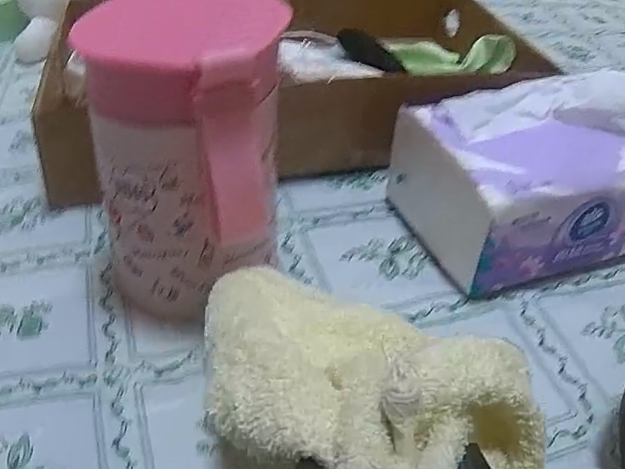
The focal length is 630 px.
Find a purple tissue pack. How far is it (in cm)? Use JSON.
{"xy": [539, 193], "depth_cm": 29.0}
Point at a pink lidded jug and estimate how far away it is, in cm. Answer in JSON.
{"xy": [187, 151], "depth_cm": 22.9}
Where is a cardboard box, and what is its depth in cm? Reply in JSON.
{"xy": [330, 126], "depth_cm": 35.6}
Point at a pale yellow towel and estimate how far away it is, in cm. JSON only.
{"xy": [330, 377], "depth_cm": 15.4}
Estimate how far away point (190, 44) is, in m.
0.208
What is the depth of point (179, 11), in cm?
23.1
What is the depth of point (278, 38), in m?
0.226
